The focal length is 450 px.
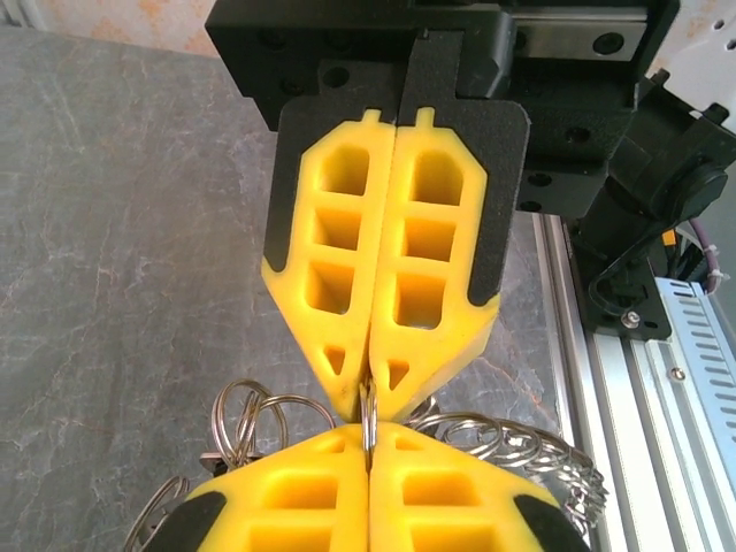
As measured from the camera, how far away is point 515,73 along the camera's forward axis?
114 mm

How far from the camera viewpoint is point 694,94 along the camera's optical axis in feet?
0.97

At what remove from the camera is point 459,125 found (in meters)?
0.09

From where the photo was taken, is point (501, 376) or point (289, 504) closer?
point (289, 504)

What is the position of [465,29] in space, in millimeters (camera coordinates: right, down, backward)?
(21, -51, -92)

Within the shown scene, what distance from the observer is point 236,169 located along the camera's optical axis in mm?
453

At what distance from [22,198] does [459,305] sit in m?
0.46

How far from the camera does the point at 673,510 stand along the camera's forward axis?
0.934ft

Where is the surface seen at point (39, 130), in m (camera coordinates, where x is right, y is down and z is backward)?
(-0.335, -0.152, -0.466)

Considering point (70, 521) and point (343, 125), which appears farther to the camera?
point (70, 521)

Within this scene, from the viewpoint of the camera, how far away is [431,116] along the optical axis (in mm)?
91

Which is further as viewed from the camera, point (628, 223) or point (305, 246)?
point (628, 223)

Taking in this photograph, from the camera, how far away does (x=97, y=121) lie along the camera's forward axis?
48.3 cm

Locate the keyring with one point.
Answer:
(368, 418)

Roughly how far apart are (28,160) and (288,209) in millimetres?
466

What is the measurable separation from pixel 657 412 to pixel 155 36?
0.76 m

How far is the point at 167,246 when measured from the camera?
382mm

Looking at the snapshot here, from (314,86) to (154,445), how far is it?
25.4 cm
